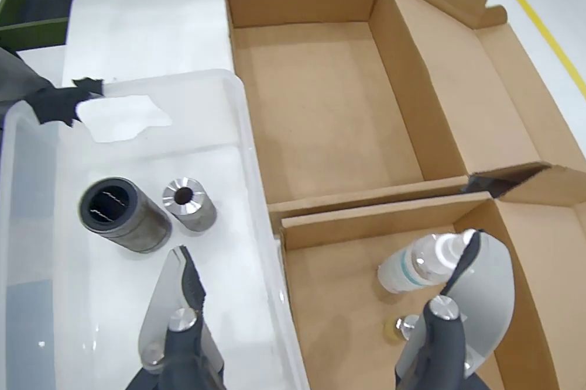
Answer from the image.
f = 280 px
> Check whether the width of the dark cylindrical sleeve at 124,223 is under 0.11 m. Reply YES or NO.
YES.
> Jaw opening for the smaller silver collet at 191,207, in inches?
Maybe 1.4 in.
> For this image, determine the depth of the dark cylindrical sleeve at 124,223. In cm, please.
It's roughly 22.4 cm from the lens.
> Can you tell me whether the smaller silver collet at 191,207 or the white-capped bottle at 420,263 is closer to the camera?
It looks like the white-capped bottle is nearer.
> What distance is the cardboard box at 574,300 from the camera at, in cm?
28.4 cm or so.
